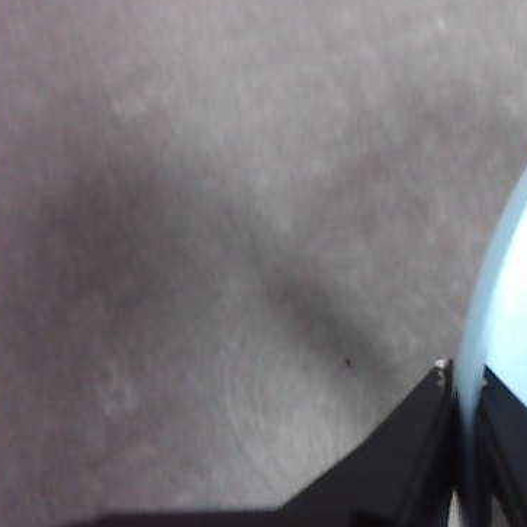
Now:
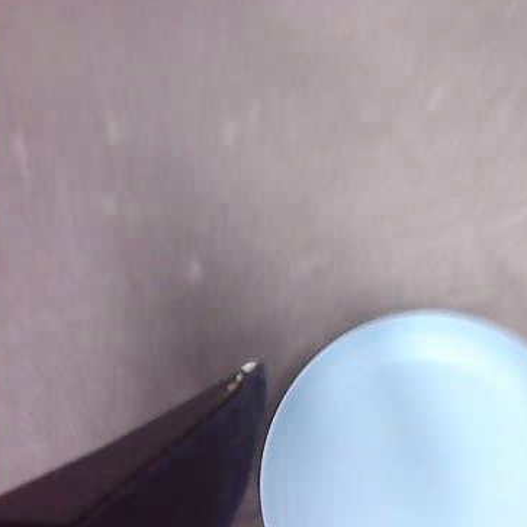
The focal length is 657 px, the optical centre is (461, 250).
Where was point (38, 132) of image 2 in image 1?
out of view
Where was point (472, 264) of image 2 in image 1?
[383, 96]
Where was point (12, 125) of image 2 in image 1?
out of view
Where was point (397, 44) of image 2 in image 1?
out of view
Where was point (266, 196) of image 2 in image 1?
out of view
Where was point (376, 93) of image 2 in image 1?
out of view
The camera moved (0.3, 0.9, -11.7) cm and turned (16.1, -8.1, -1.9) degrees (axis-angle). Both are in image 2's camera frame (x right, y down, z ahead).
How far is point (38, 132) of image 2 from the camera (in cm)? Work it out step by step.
Match in image 1: out of view, so can't triangulate
Depth by eye ≈ 50.9 cm
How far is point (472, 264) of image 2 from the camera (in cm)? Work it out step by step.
Match in image 1: (383, 96)
Lens distortion: small
Corrected for the turn = (383, 96) rotated by (-16.1, 8.1, 1.9) degrees = (480, 283)
Shift in y = 283 - 264 = 19 px
Pixels from centre = 283 - 250 = 33 px
Depth = (focal length · move down - pixels from centre · move ahead) / shift = (657 · 0.9 - 33 · (-11.7)) / 19 = (591.3 - (-386.1)) / 19 = 977.4 / 19 = 51.4 cm
